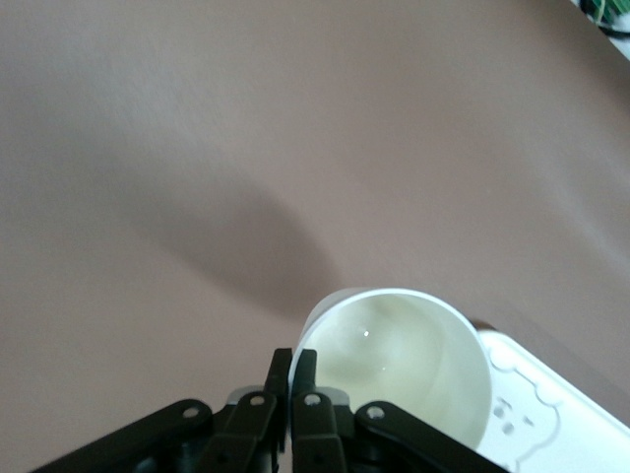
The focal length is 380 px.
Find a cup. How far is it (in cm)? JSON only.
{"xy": [397, 345], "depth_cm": 19.9}
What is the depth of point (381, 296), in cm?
20.0
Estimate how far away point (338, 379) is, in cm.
20.5
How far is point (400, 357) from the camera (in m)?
0.198
